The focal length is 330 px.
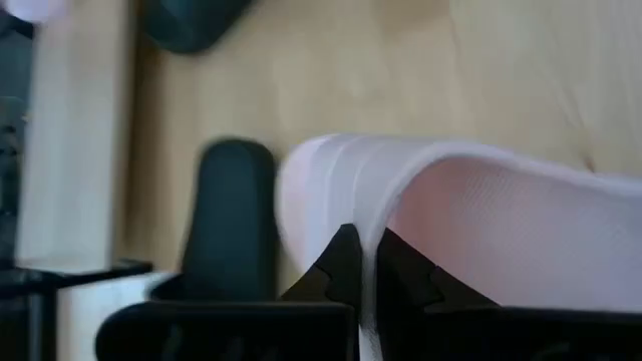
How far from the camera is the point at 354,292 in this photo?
6.5 cm

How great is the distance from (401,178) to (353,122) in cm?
15.5

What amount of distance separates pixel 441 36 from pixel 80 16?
389 millimetres

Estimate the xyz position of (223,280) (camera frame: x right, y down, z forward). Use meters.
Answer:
(-0.075, 0.072, 0.242)

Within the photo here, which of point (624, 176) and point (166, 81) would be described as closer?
point (624, 176)

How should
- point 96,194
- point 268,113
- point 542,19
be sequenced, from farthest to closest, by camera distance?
1. point 96,194
2. point 268,113
3. point 542,19

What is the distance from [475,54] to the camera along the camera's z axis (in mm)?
202

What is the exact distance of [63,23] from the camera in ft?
1.236

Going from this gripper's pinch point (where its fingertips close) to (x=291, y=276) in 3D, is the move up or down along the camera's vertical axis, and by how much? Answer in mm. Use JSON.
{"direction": "down", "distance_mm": 51}

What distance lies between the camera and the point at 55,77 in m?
0.371

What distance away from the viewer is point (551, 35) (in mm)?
184

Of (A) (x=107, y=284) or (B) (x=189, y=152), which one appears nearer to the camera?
(B) (x=189, y=152)

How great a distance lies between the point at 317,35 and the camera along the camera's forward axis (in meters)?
0.261

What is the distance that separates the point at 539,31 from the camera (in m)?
0.187

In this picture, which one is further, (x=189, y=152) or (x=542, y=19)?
(x=189, y=152)

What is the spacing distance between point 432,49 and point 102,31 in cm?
33.2

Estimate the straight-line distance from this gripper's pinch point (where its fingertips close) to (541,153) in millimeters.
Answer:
137

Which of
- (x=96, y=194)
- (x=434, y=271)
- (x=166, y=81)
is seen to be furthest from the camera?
(x=166, y=81)

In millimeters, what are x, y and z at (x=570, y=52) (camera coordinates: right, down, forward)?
(137, -73, 179)

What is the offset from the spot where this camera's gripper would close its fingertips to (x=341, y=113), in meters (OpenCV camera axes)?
(0.003, -0.071, 0.133)

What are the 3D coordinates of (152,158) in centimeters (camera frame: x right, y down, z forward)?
(-18.2, -2.7, 34.5)

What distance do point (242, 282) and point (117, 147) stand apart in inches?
7.52

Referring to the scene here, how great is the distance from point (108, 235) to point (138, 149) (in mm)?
104

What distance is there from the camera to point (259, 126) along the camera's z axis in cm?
27.9

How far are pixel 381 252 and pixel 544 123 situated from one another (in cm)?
15.6

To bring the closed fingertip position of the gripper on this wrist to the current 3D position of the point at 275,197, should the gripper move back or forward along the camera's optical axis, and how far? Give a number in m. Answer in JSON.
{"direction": "forward", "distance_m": 0.140}

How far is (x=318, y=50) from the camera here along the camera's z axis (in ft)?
0.850
